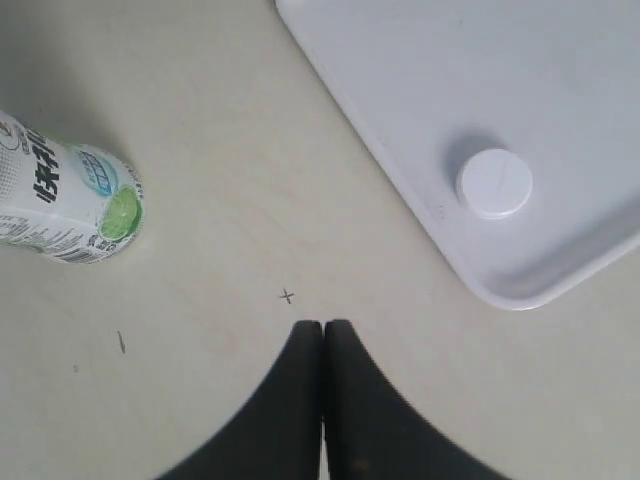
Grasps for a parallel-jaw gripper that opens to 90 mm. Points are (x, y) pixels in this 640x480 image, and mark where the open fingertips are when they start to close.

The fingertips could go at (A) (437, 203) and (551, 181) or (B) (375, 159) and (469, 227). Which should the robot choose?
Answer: A

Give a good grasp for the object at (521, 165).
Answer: [[451, 150], [533, 222]]

